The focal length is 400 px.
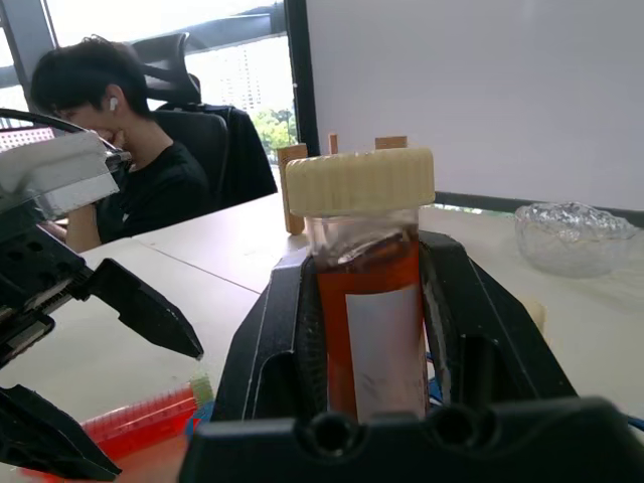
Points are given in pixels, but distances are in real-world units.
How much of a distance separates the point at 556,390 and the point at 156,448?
239 millimetres

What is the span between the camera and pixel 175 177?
0.928 meters

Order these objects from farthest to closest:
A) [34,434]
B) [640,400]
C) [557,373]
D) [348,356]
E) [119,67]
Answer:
[119,67], [640,400], [34,434], [348,356], [557,373]

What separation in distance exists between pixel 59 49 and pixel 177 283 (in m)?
0.736

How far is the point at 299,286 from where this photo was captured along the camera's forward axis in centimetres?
8.2

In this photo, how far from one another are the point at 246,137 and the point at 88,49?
0.402 meters

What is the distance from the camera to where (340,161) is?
3.07 inches

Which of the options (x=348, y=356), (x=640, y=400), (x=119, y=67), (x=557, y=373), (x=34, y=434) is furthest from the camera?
(x=119, y=67)

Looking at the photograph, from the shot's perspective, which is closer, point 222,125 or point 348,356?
point 348,356

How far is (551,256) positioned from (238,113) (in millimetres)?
861

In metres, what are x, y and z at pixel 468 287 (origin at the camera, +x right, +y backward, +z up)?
(0.028, -0.073, -0.008)

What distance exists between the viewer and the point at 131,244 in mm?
621

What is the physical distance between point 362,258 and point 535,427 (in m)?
0.044

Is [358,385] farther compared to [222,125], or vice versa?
[222,125]

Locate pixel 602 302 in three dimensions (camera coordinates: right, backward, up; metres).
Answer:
(0.274, -0.377, -0.058)

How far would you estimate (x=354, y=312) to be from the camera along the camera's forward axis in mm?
87

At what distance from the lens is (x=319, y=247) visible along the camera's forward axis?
0.292 feet

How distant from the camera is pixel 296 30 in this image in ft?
3.099

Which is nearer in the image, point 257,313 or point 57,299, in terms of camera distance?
point 257,313

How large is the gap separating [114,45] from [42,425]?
39.06 inches

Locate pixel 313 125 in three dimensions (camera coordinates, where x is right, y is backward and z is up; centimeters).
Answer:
(-0.9, -100.5, 29.5)

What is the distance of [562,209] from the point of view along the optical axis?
44.5 cm

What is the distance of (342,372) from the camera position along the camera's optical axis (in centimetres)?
9.2
